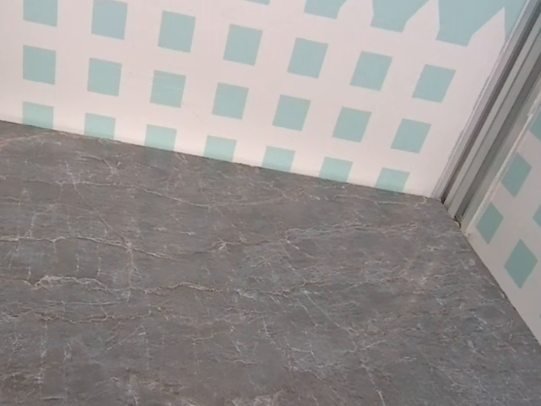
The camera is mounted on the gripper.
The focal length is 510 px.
[request] how far past point (130, 288) is point (516, 67), depth-wise
Measure in cm.
[reply] 18.7 cm
[request] Point (318, 55) further away than point (474, 292)?
[reply] yes
[request] Of the two, point (288, 310) and point (262, 192), which one is farther back?
[reply] point (262, 192)
[request] Find the depth of point (90, 119). Measure in cm.
[reply] 47.9 cm
